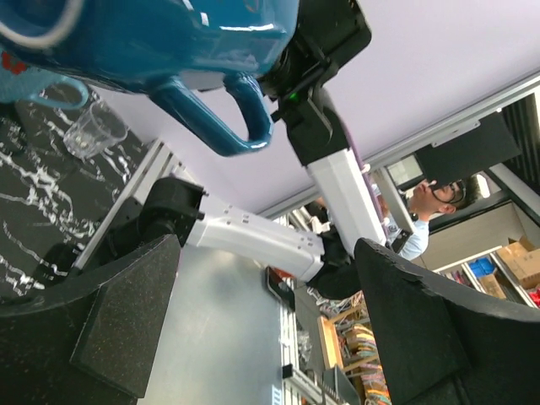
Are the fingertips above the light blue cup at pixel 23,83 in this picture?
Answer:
No.
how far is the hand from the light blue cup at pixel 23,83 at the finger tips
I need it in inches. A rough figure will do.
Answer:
The gap between the jaw tips and the light blue cup at pixel 23,83 is about 17 inches.
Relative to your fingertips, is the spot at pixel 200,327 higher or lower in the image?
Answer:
The spot at pixel 200,327 is lower in the image.
